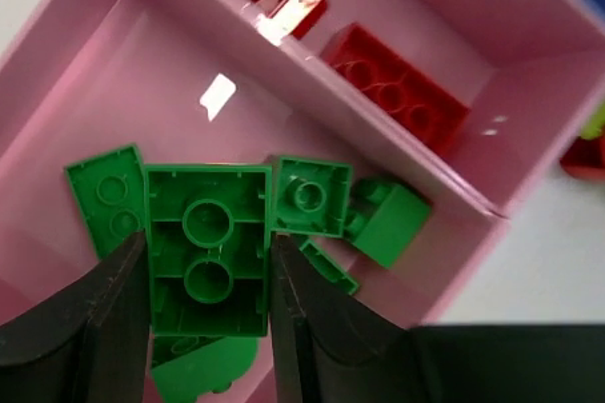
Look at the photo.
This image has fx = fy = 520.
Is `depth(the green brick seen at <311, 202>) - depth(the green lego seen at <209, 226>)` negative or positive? Positive.
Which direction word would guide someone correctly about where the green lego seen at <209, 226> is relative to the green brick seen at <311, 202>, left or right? Left.
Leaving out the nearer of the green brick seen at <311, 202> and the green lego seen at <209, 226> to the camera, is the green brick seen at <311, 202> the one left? Yes.
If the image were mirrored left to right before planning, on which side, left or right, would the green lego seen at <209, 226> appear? Right.
